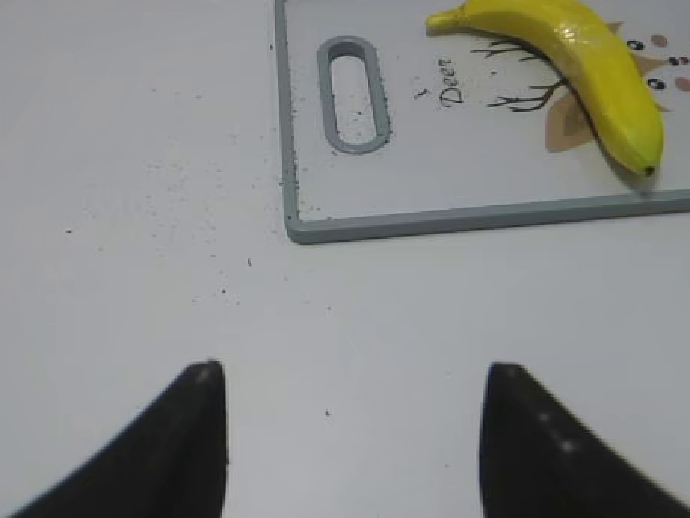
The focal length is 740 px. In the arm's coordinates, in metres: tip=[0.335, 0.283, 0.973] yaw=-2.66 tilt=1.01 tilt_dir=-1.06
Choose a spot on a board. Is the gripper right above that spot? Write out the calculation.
Board: at (308, 206)
Where the gripper would land: below the image
Offset right in the image ≈ -0.031 m
Offset up in the image ≈ 0.210 m
Image right, in the arm's axes = (cos(yaw), sin(yaw)) = (cos(-2.66), sin(-2.66)) = (-0.886, -0.463)
Image up, in the arm's axes = (-sin(yaw), cos(yaw)) = (0.463, -0.886)
Move = offset right × image right + offset up × image up = -0.031 × (-0.886, -0.463) + 0.210 × (0.463, -0.886) = (0.125, -0.172) m
Target = tip + move = (0.335, 0.283) + (0.125, -0.172) = (0.460, 0.111) m
Distance to move = √(0.125² + (-0.172)²) = 0.213 m
Lined up (within 0.02 m)? 0.213 ≥ 0.02, so no
